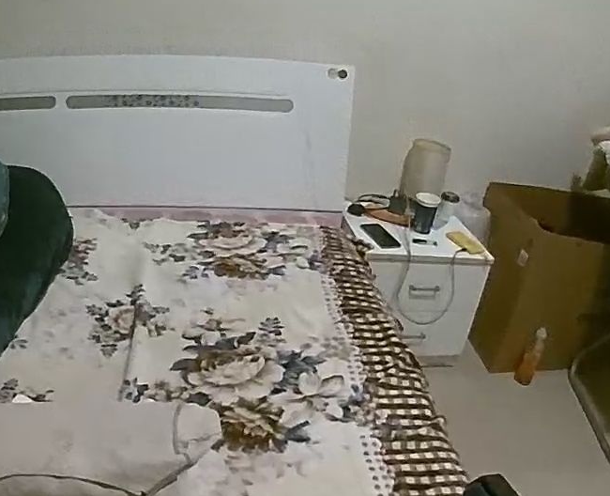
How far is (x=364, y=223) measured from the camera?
1807mm

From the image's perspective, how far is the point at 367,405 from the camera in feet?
3.320

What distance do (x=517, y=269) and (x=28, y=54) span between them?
1.647m

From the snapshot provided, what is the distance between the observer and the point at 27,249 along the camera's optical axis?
1.106 meters

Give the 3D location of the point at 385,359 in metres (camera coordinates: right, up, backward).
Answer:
(0.164, -0.220, -1.144)

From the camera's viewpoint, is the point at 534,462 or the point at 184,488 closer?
the point at 184,488

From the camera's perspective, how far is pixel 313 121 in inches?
67.90

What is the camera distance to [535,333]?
1877mm

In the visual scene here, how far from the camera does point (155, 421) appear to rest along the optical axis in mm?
633

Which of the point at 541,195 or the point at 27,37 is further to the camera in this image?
the point at 541,195

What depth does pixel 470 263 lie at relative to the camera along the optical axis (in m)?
1.720

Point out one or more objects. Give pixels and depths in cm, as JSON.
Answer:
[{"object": "nightstand", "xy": [419, 266], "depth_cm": 169.2}, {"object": "cardboard box", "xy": [541, 275], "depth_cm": 175.6}]

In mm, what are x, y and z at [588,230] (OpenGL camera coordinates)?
(1133, 94, -2110)

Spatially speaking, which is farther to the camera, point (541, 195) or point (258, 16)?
point (541, 195)

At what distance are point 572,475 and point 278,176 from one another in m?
1.294

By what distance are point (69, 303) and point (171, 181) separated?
623mm

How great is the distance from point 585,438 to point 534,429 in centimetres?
20.1

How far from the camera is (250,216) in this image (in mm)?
1695
